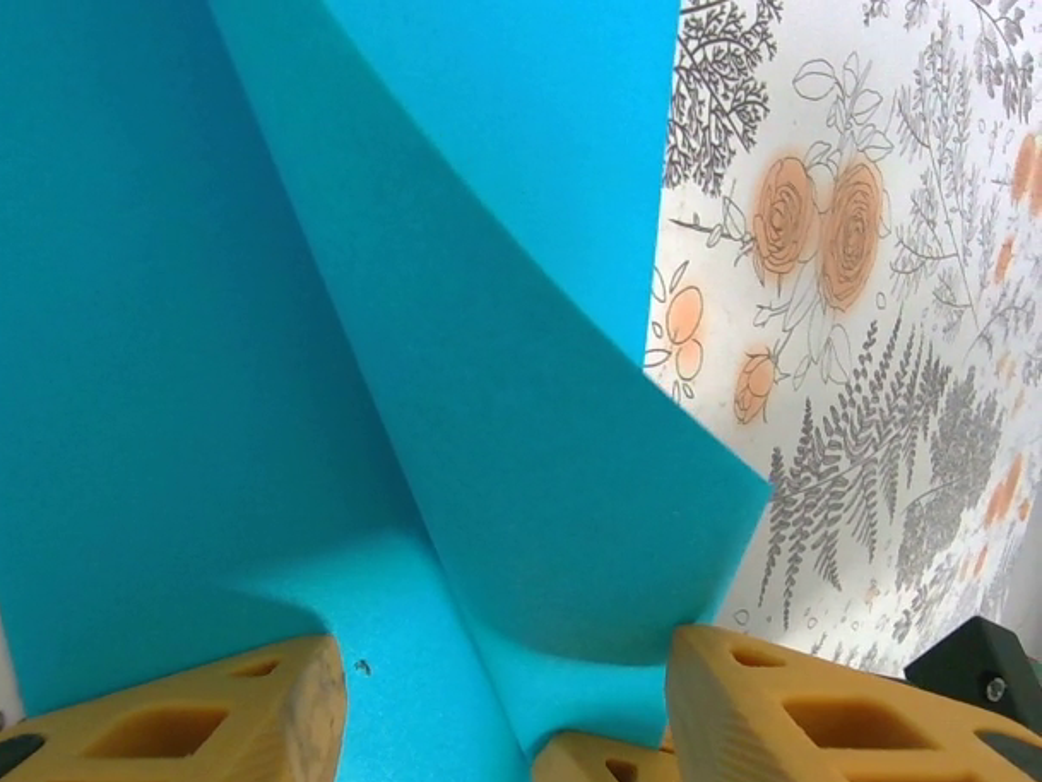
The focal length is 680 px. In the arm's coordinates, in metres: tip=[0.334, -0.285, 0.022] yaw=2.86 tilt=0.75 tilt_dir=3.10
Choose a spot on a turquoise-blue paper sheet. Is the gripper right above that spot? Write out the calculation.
Turquoise-blue paper sheet: at (341, 397)
Spot straight below the gripper: (431, 614)
Error right in the picture ≈ -0.012 m
Error up in the picture ≈ 0.038 m
Picture right, in the arm's axes = (cos(yaw), sin(yaw)) = (cos(2.86), sin(2.86)) = (-0.961, 0.278)
Picture up, in the arm's axes = (-sin(yaw), cos(yaw)) = (-0.278, -0.961)
Move = error right × picture right + error up × picture up = -0.012 × (-0.961, 0.278) + 0.038 × (-0.278, -0.961) = (0.001, -0.040) m
Target = tip + move = (0.334, -0.285) + (0.001, -0.040) = (0.335, -0.325) m
Length of the move = √(0.001² + (-0.040)²) = 0.040 m
Lined up (within 0.02 m)? 0.040 ≥ 0.02, so no
